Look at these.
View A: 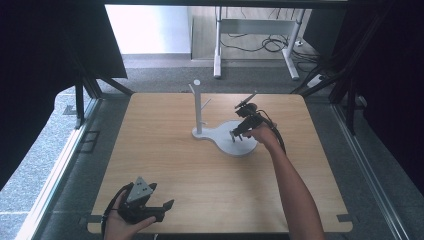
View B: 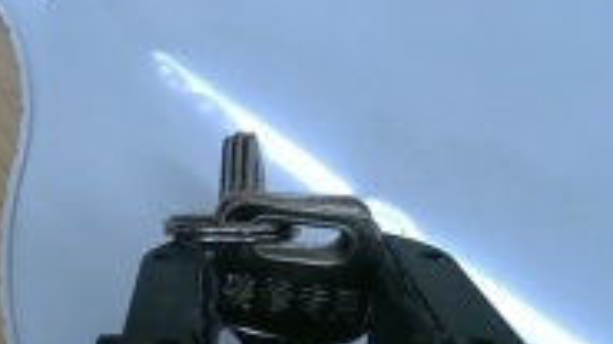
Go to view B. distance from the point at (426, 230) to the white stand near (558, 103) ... 0.04 m.
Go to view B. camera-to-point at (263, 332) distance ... 0.11 m.
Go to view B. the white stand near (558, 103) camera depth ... 0.17 m.
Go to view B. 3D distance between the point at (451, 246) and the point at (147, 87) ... 0.08 m.
